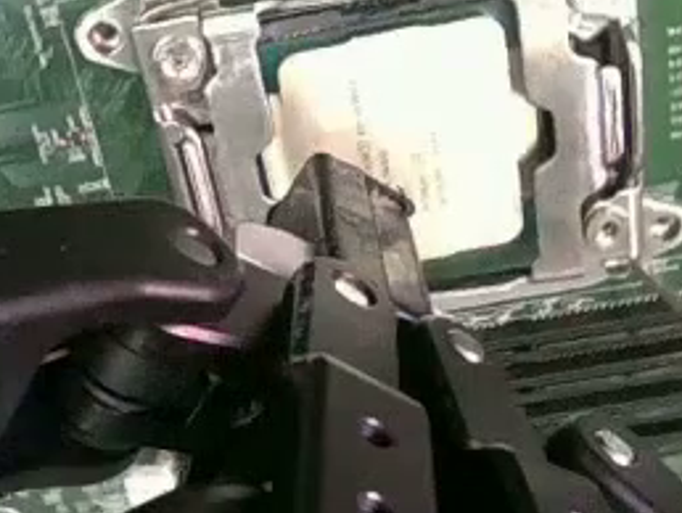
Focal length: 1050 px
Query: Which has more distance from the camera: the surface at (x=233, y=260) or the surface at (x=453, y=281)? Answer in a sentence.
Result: As for the surface at (x=453, y=281) and the surface at (x=233, y=260), the farther away is the surface at (x=453, y=281).
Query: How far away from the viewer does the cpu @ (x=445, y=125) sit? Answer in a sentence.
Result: The depth of the cpu @ (x=445, y=125) is 18.4 centimetres.
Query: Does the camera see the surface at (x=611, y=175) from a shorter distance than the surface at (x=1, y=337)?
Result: no
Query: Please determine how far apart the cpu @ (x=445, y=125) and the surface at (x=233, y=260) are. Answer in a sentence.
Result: distance from the cpu @ (x=445, y=125) to the surface at (x=233, y=260) is roughly 7.7 centimetres
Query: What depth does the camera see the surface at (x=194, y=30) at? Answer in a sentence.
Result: The surface at (x=194, y=30) sits 17.6 centimetres from the camera.
